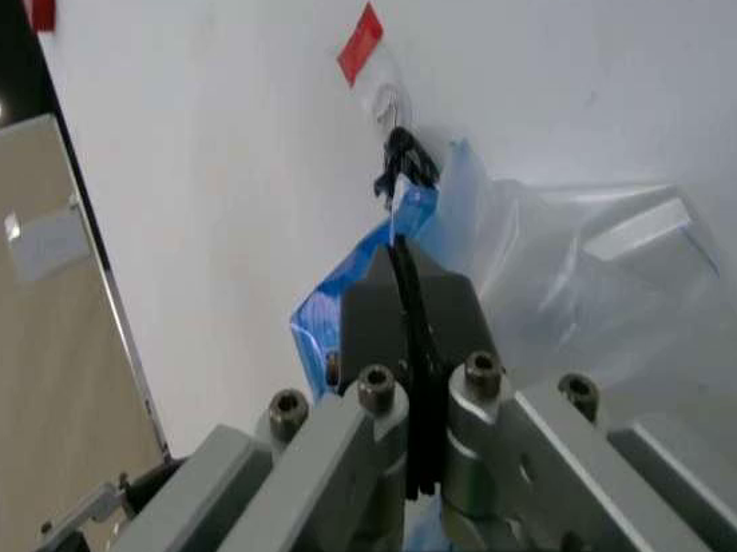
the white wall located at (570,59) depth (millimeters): 260
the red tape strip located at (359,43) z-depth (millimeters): 362
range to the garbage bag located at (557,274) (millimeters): 264
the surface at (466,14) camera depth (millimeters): 296
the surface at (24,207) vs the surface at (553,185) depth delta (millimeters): 1590
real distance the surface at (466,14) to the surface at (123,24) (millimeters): 597
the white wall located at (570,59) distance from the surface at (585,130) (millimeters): 33
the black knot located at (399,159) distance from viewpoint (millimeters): 331
